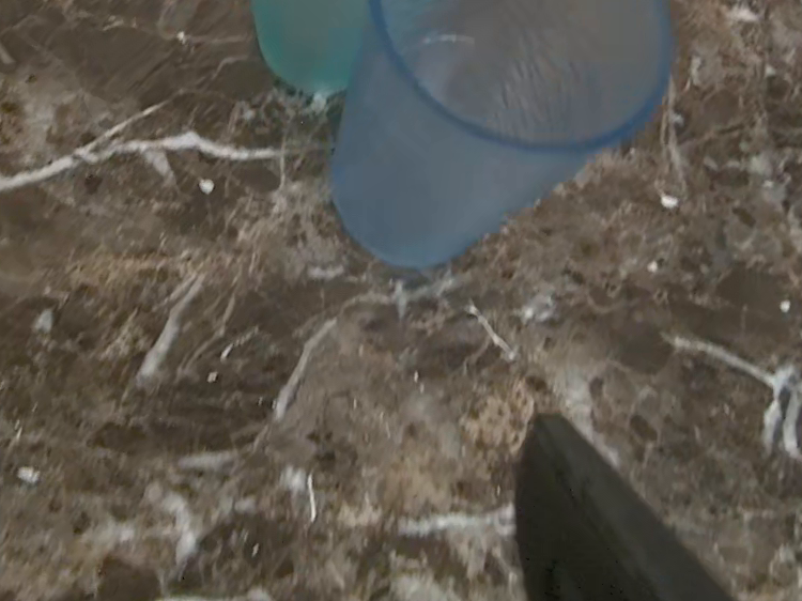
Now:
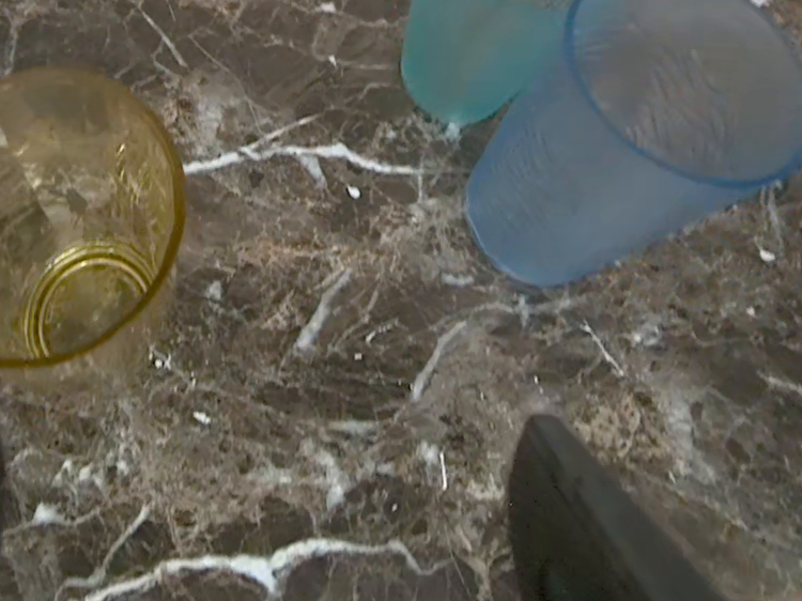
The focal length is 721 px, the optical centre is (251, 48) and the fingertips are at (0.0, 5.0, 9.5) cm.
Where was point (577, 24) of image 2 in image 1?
out of view
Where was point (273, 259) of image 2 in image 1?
[113, 275]
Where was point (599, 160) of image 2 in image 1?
[418, 131]
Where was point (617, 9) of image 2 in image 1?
out of view
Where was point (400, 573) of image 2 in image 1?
out of view
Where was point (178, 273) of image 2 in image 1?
out of view
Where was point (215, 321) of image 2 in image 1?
[45, 357]
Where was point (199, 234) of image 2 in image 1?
[26, 257]
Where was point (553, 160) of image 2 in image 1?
[383, 132]
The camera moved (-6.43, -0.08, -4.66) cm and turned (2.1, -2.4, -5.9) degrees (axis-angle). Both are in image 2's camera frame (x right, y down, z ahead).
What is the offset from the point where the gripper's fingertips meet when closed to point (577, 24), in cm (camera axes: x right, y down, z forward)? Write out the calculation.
Match in image 1: out of view, so can't triangulate
Depth by eye ≈ 25.4 cm
Right of the camera = (x - centre x) * depth / focal length = (577 - 251) * 25.4 / 721 = 11.5 cm
Down from the camera = (y - centre y) * depth / focal length = (24 - 48) * 25.4 / 721 = -0.8 cm
Offset = (right, down, depth) - fingertips = (11.5, -0.8, 25.4) - (0.0, 5.0, 9.5) = (11.5, -5.8, 15.9) cm
Between the fingers? no
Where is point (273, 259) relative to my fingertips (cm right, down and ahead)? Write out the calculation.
Match in image 1: (113, 275)
Lens distortion: small
Corrected for the turn = (113, 275) rotated by (-2.1, 2.4, 5.9) degrees = (119, 288)
Shift in x = 119 - 273 = -154 px
Pixels from centre = 119 - 251 = -132 px
Depth = (focal length * move right - pixels from centre * move ahead) / shift = (721 * (-6.43) - (-132) * (-4.66)) / (-154) = (-4636.03 - 615.12) / (-154) = -5251.15 / (-154) = 34.1 cm
Right of the camera ≈ 1.0 cm
Down from the camera ≈ 9.3 cm
Offset = (right, down, depth) - fingertips = (1.0, 9.3, 34.1) - (0.0, 5.0, 9.5) = (1.0, 4.3, 24.6) cm
Between the fingers? no
